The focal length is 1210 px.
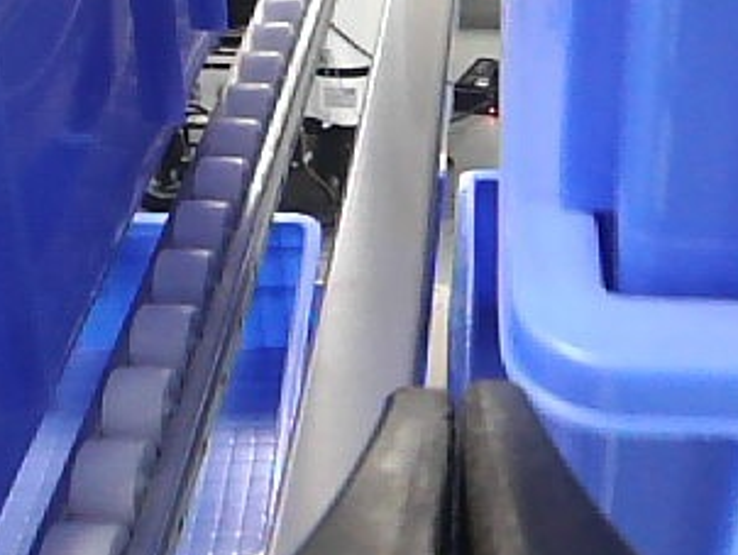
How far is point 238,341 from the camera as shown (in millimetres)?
503

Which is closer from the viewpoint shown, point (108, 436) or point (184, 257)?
point (108, 436)

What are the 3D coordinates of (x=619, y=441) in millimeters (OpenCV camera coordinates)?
(46, 30, 222)

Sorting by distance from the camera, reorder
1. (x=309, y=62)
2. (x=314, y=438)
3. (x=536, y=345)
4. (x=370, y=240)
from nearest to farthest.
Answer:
1. (x=536, y=345)
2. (x=314, y=438)
3. (x=370, y=240)
4. (x=309, y=62)

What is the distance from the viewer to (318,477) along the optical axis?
0.39 meters

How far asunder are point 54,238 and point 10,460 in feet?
0.25

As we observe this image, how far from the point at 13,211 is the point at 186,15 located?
24.7 cm

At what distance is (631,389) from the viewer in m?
0.20

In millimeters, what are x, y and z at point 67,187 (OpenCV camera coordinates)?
(-106, -32, 434)

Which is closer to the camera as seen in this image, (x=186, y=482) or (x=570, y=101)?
(x=570, y=101)

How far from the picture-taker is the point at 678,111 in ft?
0.63

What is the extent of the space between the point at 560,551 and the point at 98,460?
0.35 meters

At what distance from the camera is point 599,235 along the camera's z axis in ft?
0.74

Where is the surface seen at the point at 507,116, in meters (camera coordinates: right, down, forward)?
(0.030, -0.035, 0.258)

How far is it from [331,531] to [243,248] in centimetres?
44.5

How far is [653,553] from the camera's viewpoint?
0.24m

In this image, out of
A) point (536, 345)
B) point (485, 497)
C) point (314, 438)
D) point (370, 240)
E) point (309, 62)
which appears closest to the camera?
point (485, 497)

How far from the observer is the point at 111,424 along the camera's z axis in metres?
0.43

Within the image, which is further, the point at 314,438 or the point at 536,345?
the point at 314,438

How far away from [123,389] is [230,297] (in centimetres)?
7.5

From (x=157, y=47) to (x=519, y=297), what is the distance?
1.192 ft

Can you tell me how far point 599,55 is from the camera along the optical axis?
8.08 inches

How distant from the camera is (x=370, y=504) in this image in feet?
0.31
